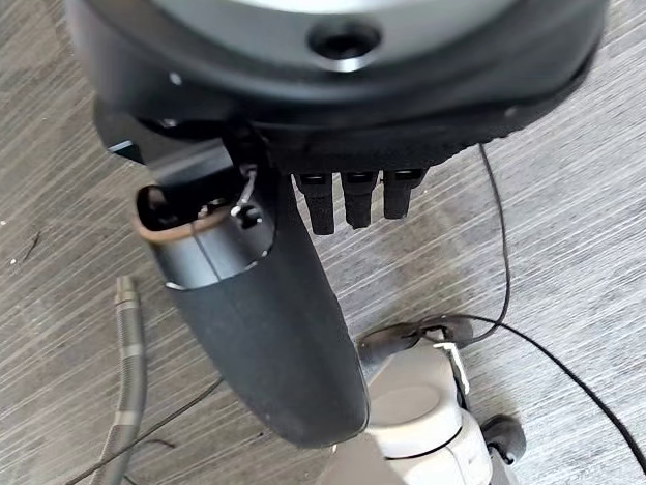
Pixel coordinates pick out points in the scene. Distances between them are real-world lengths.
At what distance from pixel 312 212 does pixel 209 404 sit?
1.972ft

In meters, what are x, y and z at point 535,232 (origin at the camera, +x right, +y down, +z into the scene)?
(0.345, -0.015, 0.512)

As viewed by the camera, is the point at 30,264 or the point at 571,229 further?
the point at 30,264

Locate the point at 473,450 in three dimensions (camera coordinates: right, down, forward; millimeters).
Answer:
(115, 158, 234)

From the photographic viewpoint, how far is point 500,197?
52.4cm

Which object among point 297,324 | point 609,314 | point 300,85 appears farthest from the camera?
point 609,314

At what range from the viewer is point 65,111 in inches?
27.24

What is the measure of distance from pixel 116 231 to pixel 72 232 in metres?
0.11

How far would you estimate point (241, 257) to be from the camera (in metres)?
0.07

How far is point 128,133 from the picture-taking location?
0.06 m

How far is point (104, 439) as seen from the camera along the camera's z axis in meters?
0.64

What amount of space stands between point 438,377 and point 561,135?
0.46 meters

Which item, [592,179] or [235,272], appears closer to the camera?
[235,272]

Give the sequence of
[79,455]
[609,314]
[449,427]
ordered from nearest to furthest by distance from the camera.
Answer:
[449,427]
[609,314]
[79,455]

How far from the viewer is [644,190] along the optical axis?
0.48 meters

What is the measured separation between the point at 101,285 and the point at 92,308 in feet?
0.18

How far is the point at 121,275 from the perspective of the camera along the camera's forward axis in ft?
2.12

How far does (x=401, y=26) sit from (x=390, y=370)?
1.093ft

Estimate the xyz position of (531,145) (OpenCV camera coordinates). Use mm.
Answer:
(338, -157, 517)

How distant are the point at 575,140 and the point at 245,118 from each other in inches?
24.58

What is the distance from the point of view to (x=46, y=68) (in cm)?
71.0

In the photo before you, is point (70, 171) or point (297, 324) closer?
point (297, 324)

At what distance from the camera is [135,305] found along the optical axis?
630 millimetres
